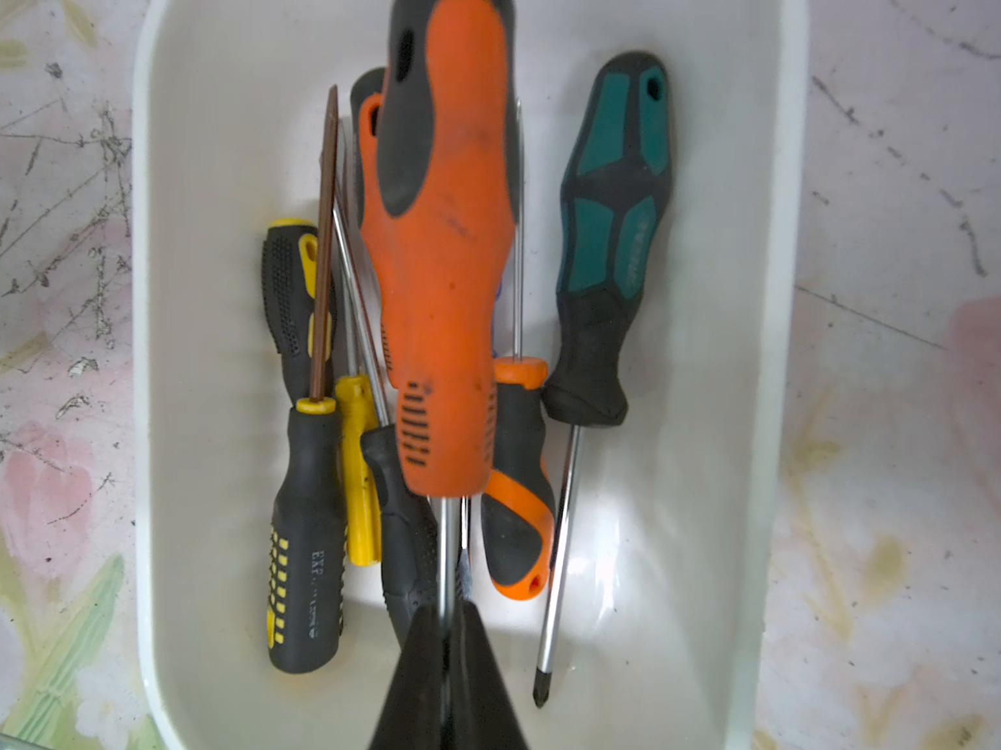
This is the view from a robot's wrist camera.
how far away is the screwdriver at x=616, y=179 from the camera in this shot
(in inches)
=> 5.1 in
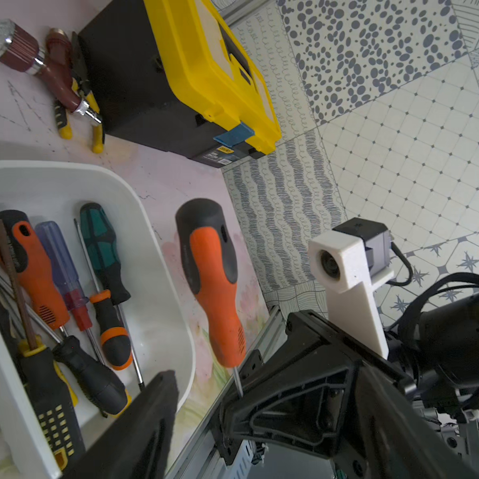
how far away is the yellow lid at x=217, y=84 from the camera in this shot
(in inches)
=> 13.6 in
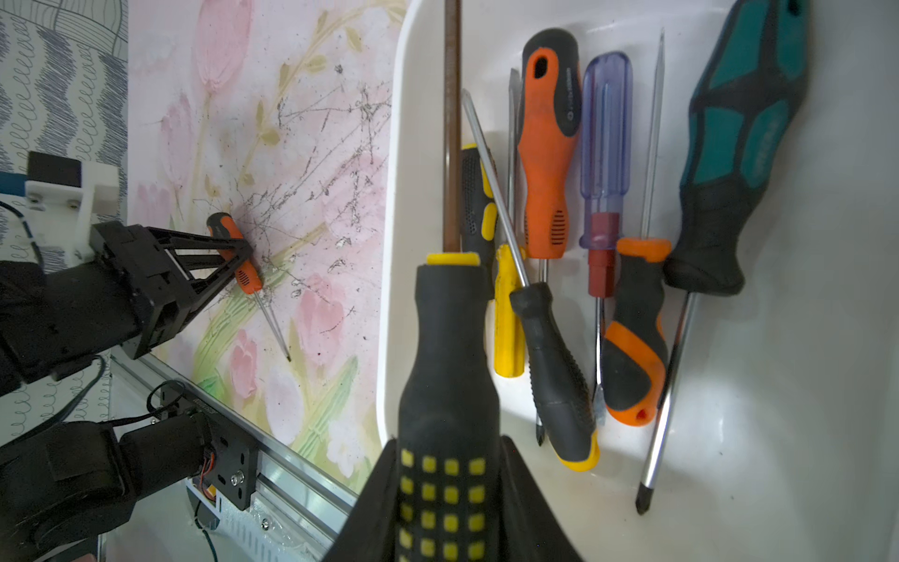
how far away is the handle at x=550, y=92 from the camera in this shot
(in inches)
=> 5.7 in
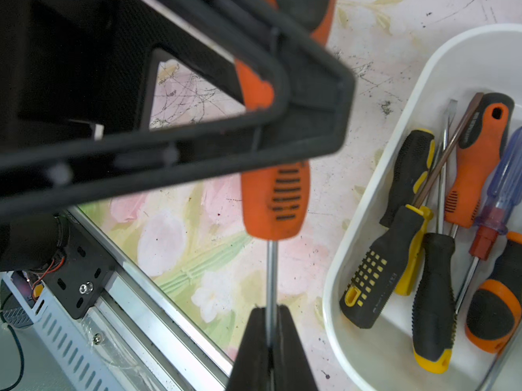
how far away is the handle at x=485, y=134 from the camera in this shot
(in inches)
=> 7.9 in
